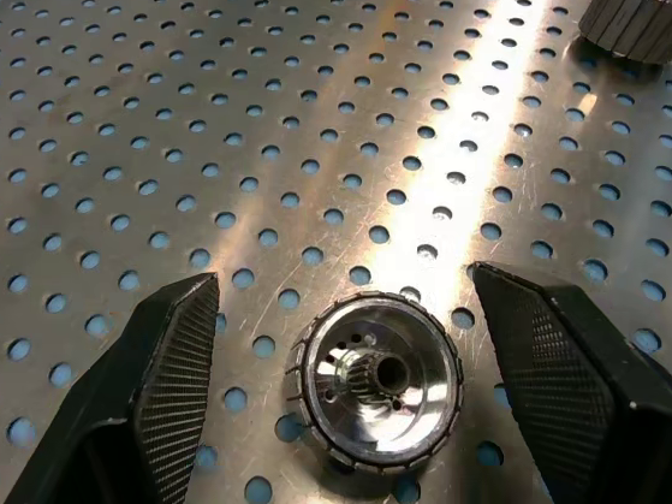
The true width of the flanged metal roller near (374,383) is four centimetres.
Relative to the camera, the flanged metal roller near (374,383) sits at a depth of ten centimetres.
